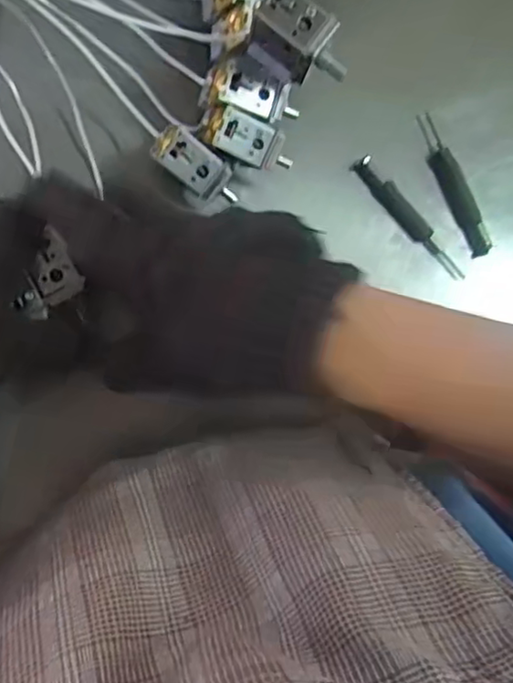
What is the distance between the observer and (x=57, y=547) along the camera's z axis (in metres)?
0.27

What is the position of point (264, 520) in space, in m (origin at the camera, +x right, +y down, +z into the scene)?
(0.003, 0.072, 0.259)

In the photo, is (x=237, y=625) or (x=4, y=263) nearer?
(x=237, y=625)

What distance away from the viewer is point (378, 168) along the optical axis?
0.43 m

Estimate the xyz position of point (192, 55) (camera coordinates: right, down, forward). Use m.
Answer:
(-0.040, -0.180, 0.401)

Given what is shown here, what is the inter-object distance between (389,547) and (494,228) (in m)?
0.27

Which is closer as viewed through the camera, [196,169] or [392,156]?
[196,169]

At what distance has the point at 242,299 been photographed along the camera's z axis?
0.27 meters

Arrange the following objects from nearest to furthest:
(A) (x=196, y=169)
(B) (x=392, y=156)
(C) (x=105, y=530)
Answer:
(C) (x=105, y=530) → (A) (x=196, y=169) → (B) (x=392, y=156)

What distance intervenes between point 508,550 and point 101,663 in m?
0.15

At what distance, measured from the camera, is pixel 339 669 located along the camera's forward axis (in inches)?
7.99

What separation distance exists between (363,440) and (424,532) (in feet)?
0.32

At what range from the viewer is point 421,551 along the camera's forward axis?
236 mm

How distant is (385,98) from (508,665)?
0.35 m

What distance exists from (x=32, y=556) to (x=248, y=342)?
131 millimetres

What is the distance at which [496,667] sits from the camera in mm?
195

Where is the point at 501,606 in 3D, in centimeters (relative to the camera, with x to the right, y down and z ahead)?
(8.0, 8.7, 21.3)

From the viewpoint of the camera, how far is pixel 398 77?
44.4 cm

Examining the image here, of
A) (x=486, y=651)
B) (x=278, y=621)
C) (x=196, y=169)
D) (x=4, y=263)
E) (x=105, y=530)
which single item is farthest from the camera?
(x=196, y=169)

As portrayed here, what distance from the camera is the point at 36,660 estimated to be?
0.22m

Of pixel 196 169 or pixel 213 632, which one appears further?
pixel 196 169

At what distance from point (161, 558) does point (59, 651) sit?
0.05 meters

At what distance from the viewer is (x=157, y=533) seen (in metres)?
0.27
